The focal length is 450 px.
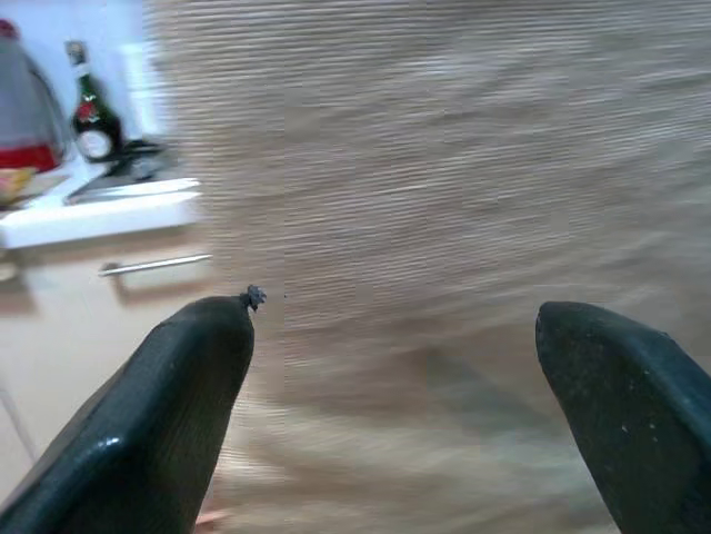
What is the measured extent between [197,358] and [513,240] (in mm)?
116

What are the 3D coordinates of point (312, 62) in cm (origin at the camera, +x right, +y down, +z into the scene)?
(-1.3, -5.7, 12.6)

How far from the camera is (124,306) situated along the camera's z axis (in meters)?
0.670

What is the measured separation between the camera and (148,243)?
2.092 feet

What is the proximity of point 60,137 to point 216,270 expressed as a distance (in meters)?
1.042

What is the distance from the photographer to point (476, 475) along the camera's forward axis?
8.34 inches

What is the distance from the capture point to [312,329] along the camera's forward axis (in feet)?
0.511

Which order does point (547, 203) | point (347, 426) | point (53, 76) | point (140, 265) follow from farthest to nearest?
point (53, 76) → point (140, 265) → point (347, 426) → point (547, 203)

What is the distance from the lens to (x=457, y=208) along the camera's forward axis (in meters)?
0.144

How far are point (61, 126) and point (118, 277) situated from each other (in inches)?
20.63

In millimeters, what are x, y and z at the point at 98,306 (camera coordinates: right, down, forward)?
(-384, 58, 659)

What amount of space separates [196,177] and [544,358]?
10.7 centimetres

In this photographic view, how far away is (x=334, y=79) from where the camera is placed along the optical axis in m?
0.127

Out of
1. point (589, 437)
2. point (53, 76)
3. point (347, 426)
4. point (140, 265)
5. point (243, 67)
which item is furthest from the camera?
point (53, 76)

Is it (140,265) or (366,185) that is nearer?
(366,185)

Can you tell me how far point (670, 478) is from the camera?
62 mm

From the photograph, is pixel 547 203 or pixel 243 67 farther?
pixel 547 203

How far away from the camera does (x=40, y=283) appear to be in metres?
0.624

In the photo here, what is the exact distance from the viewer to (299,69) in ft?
0.414

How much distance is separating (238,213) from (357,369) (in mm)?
73

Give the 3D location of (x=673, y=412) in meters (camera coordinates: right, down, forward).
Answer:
(0.043, 0.020, 0.062)

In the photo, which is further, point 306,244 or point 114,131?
point 114,131

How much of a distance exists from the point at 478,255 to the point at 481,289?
1.3 cm
